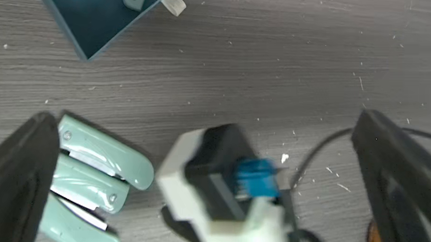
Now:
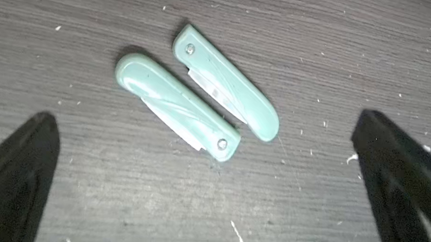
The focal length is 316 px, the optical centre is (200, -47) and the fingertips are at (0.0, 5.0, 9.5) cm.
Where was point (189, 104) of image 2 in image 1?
[80, 175]
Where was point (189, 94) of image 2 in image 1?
[79, 166]
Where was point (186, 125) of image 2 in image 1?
[81, 191]
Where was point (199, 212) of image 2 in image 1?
out of view
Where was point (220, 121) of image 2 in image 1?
[109, 180]
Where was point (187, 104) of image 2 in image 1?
[79, 175]
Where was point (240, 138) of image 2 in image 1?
[128, 189]
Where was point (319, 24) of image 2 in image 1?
[184, 79]
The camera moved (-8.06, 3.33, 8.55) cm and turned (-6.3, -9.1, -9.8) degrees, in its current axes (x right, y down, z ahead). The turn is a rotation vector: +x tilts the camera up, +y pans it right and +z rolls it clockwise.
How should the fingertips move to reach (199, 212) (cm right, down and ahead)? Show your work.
Same point in image 1: out of view, so can't triangulate
Depth by eye ≈ 21.0 cm
Right of the camera ≈ -0.1 cm
Down from the camera ≈ 16.2 cm
Offset = (right, down, depth) - fingertips = (-0.1, 16.2, 21.0) - (0.0, 5.0, 9.5) = (-0.1, 11.2, 11.5) cm
Between the fingers? no
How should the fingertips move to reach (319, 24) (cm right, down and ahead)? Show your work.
Same point in image 1: (184, 79)
Lens distortion: small
Corrected for the turn = (184, 79) rotated by (6.3, 9.1, 9.8) degrees = (216, 40)
Parallax in x = 216 - 319 = -103 px
Pixels from centre = 216 - 200 = 16 px
Depth = (focal length * move right - pixels from centre * move ahead) / parallax = (316 * (-8.06) - 16 * 8.55) / (-103) = (-2546.96 - 136.8) / (-103) = -2683.76 / (-103) = 26.1 cm
Right of the camera ≈ 9.8 cm
Down from the camera ≈ 5.5 cm
Offset = (right, down, depth) - fingertips = (9.8, 5.5, 26.1) - (0.0, 5.0, 9.5) = (9.8, 0.5, 16.6) cm
Between the fingers? no
